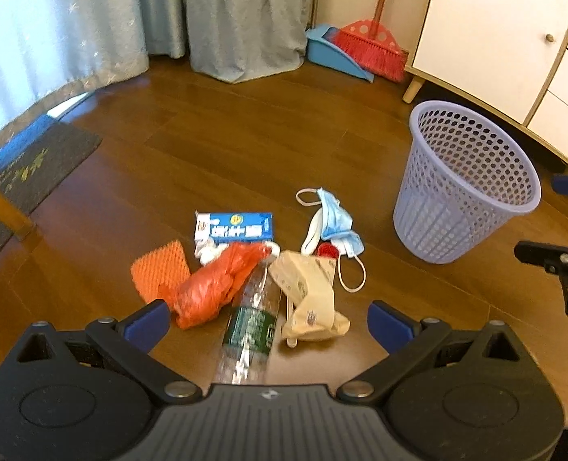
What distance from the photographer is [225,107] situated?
27.94 inches

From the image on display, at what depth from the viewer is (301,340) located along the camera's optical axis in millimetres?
407

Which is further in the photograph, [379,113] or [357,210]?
[379,113]

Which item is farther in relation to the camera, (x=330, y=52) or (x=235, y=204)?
(x=330, y=52)

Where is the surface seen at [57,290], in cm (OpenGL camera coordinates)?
(-38.7, -10.2, -40.8)

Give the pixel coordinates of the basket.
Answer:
(468, 183)

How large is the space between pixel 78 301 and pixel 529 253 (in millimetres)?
614

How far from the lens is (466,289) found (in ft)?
1.53

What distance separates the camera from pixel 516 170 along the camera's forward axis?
385 millimetres

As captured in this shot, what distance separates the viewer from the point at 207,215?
468 millimetres

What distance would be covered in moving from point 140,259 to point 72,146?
0.44 m

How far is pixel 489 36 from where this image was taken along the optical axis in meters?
0.50

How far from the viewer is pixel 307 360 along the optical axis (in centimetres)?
39.1

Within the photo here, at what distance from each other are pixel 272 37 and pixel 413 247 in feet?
2.24

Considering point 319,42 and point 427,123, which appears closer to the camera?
point 427,123

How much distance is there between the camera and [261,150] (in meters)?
0.62

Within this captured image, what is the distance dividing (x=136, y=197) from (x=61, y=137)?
1.245 ft

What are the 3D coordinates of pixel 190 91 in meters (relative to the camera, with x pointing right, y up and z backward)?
(-0.256, 0.389, -0.754)
